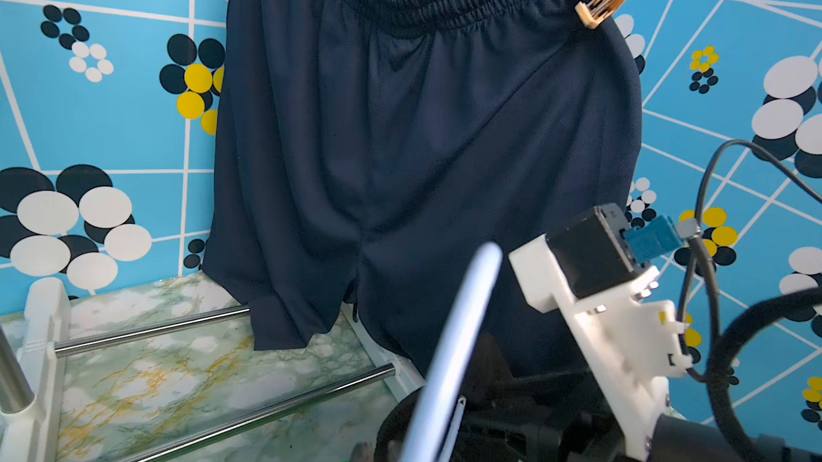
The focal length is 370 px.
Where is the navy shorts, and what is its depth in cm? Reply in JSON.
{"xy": [430, 122], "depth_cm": 31.9}
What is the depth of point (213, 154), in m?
0.530
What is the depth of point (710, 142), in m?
0.546
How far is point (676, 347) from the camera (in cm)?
14.0
